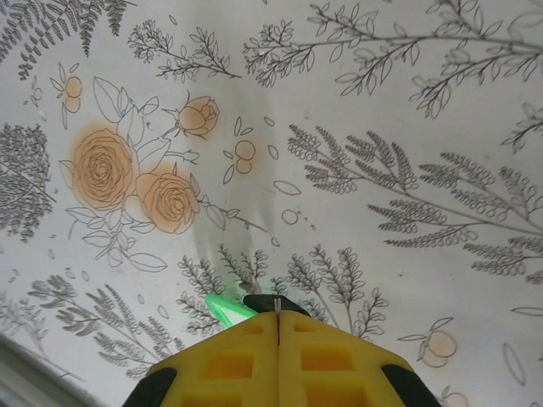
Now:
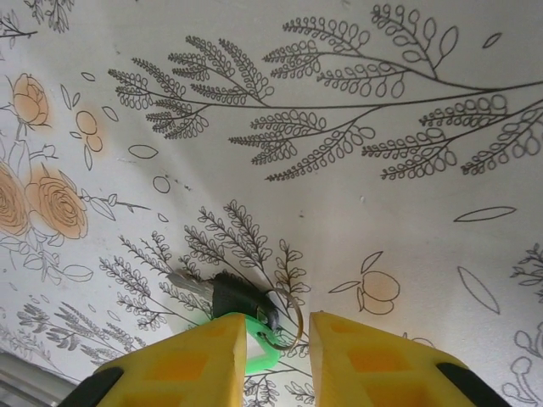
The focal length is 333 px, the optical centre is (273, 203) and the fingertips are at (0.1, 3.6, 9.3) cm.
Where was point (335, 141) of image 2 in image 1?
[447, 233]
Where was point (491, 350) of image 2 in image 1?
out of view
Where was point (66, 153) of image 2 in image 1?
[208, 163]
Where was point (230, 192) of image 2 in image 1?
[349, 241]
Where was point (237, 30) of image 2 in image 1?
[408, 142]
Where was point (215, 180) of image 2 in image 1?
[341, 229]
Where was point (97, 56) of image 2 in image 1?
[286, 113]
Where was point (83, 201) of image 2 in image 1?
[200, 205]
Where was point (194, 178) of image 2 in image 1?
[323, 222]
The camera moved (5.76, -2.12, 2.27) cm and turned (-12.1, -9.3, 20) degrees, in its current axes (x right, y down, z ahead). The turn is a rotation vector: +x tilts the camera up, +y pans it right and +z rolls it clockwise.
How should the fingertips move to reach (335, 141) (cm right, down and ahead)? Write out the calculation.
In image 1: (447, 233)
Lens distortion: small
Without the rotation = (447, 233) rotated by (12.1, 9.3, -20) degrees = (514, 83)
Disparity in x = 514 - 335 = 179 px
Pixels from centre = 514 - 273 = 241 px
Depth = (focal length * move right - pixels from centre * move ahead) / disparity = (333 * 5.76 - 241 * 2.27) / 179 = (1918.08 - 547.07) / 179 = 1371.01 / 179 = 7.7 cm
Right of the camera = (x - centre x) * depth / focal length = (335 - 273) * 7.7 / 333 = 1.4 cm
Down from the camera = (y - centre y) * depth / focal length = (141 - 203) * 7.7 / 333 = -1.4 cm
From the fingertips = (right, down, depth) - fingertips = (1.4, -1.4, 7.7) - (0.1, 3.6, 9.3) = (1.3, -5.0, -1.6) cm
Would the fingertips close on that exact spot? no
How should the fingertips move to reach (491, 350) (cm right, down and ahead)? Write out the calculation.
In image 1: out of view, so can't triangulate
Estimated depth: about 7.8 cm
Right of the camera = (x - centre x) * depth / focal length = (491 - 273) * 7.8 / 333 = 5.1 cm
Down from the camera = (y - centre y) * depth / focal length = (350 - 203) * 7.8 / 333 = 3.4 cm
From the fingertips = (right, down, depth) - fingertips = (5.1, 3.4, 7.8) - (0.1, 3.6, 9.3) = (5.0, -0.2, -1.5) cm
Would the fingertips close on that exact spot? no
